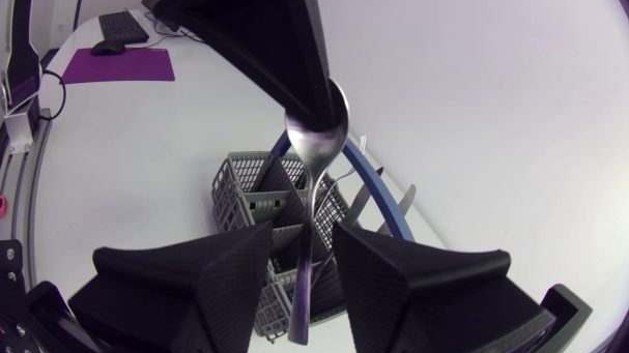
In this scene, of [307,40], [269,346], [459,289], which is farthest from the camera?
[269,346]

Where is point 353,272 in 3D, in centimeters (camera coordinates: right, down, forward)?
(1.3, 3.1, 7.2)

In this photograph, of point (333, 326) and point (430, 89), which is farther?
point (430, 89)

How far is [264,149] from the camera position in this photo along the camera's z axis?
0.519 meters

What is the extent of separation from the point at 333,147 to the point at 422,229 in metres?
0.632

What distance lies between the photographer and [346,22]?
2.553 ft

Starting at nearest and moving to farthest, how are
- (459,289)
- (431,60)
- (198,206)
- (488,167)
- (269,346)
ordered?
(459,289)
(269,346)
(198,206)
(488,167)
(431,60)

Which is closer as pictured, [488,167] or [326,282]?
[326,282]

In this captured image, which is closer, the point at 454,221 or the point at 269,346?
the point at 269,346

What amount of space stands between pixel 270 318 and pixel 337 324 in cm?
15.9

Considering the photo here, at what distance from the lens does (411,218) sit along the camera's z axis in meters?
0.637

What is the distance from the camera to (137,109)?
38.7 centimetres

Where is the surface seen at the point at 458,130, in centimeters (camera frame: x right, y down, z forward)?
(42.3, -12.8, 58.9)

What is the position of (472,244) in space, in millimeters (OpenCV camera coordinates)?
(484, 215, 586)

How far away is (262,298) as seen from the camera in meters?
0.211

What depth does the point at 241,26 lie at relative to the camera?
6.5 centimetres

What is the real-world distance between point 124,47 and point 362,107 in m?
0.849

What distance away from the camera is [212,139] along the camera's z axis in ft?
1.490

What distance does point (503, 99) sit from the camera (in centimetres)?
47.6

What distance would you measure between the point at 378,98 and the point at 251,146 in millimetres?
481

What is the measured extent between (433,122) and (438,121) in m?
0.017

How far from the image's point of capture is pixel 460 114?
0.577 metres

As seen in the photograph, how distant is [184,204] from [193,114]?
24.9cm
